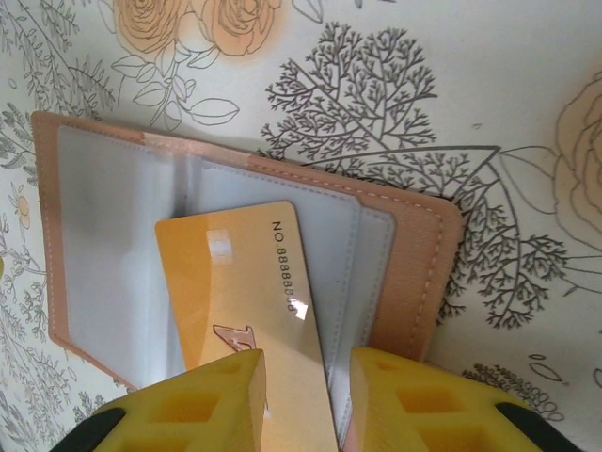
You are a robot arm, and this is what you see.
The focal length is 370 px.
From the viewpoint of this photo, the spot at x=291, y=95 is 10.0cm away.
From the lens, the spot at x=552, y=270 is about 7.5cm away.
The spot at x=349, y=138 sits 9.4cm from the camera.
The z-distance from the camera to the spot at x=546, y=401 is 8.0cm.
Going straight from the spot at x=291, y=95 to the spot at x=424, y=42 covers 3.6cm.
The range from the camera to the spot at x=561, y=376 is 7.8cm.
